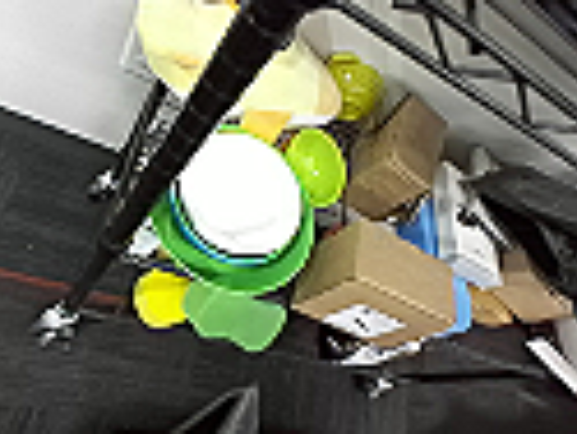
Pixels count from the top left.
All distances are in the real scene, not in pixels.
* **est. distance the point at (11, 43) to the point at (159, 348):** 68.6 cm
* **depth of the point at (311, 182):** 64.3 cm
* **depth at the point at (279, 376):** 114.4 cm
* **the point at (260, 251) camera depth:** 47.9 cm
